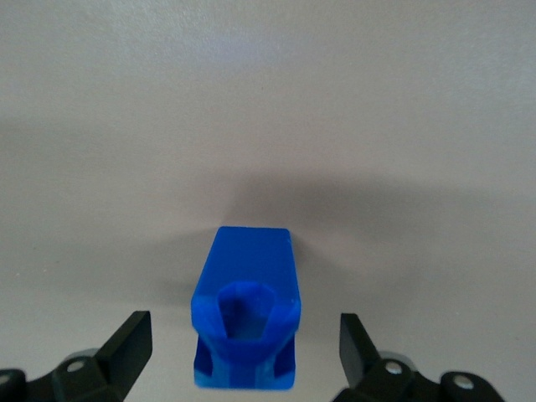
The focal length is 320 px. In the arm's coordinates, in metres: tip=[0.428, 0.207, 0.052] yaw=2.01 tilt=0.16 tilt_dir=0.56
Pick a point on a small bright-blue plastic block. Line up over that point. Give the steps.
Small bright-blue plastic block: at (246, 305)
Spot straight below the gripper: (251, 312)
Offset right in the picture ≈ -0.001 m
Offset up in the picture ≈ 0.012 m
Picture right, in the arm's axes = (cos(yaw), sin(yaw)) = (cos(2.01), sin(2.01)) = (-0.425, 0.905)
Picture up, in the arm's axes = (-sin(yaw), cos(yaw)) = (-0.905, -0.425)
Move = offset right * picture right + offset up * picture up = -0.001 * (-0.425, 0.905) + 0.012 * (-0.905, -0.425) = (-0.010, -0.006) m
Target = tip + move = (0.428, 0.207) + (-0.010, -0.006) = (0.418, 0.201) m
Distance to move = sqrt((-0.010)^2 + (-0.006)^2) = 0.012 m
Already lined up (within 0.02 m)? 0.012 < 0.02, so yes
